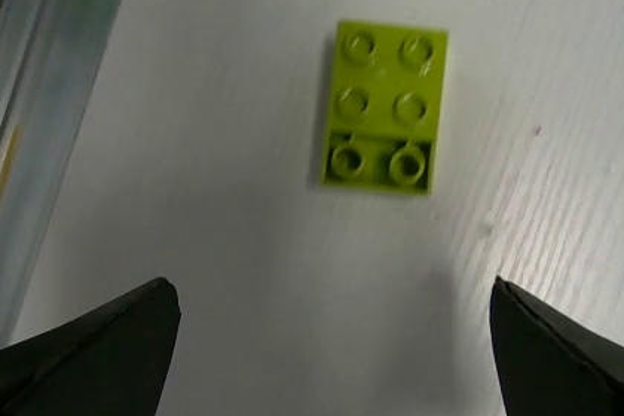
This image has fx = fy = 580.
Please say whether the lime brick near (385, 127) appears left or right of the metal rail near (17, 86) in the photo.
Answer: right
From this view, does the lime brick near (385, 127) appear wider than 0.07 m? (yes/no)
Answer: no
